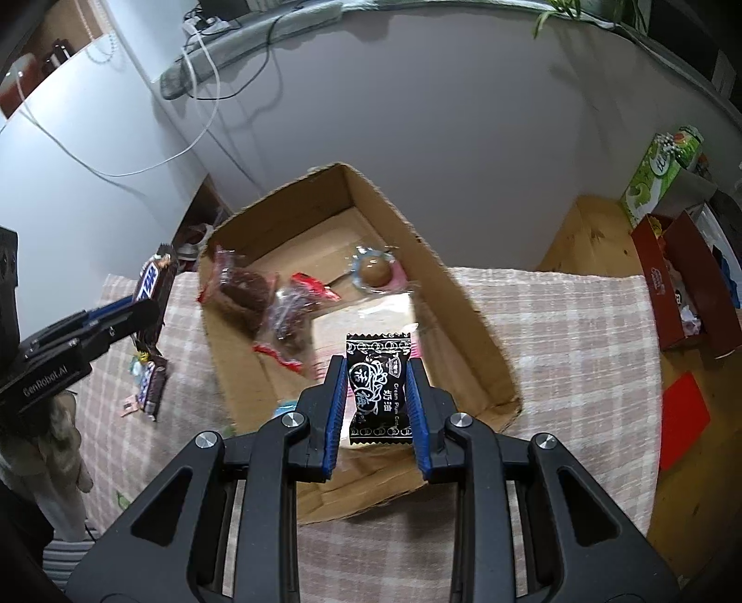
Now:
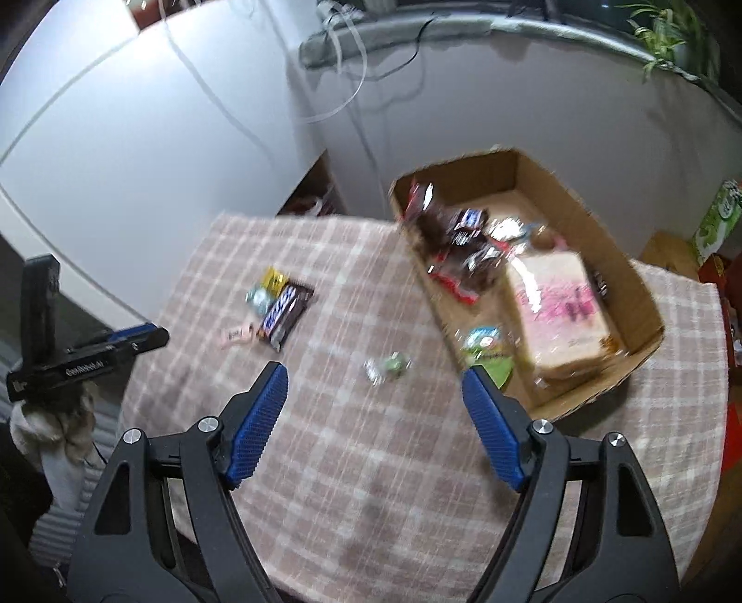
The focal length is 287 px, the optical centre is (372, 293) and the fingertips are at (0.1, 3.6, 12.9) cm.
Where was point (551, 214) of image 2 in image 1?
[387, 238]
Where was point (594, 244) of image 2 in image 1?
[431, 278]
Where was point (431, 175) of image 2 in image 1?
[234, 229]
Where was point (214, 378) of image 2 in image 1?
[123, 446]
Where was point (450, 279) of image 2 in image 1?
[269, 348]
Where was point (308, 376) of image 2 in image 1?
[178, 441]
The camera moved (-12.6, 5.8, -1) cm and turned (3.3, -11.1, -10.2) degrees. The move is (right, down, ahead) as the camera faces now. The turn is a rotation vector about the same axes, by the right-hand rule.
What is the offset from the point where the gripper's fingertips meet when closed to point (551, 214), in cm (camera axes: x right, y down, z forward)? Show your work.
Same point in image 1: (387, 238)
Lens distortion: too large to triangulate
Depth by eye ≈ 26.1 cm
Right of the camera ≈ 19.6 cm
Down from the camera ≈ -8.6 cm
From the fingertips = (right, down, depth) - fingertips = (19.6, -8.6, 26.1) - (0.1, 3.6, 12.9) = (19.5, -12.2, 13.2) cm
Between the fingers? no
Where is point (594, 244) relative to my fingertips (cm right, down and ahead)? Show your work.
Same point in image 1: (431, 278)
Lens distortion: too large to triangulate
Depth by eye ≈ 20.6 cm
Right of the camera ≈ 20.8 cm
Down from the camera ≈ -4.6 cm
From the fingertips = (right, down, depth) - fingertips = (20.8, -4.6, 20.6) - (0.1, 3.6, 12.9) = (20.7, -8.2, 7.7) cm
Between the fingers? no
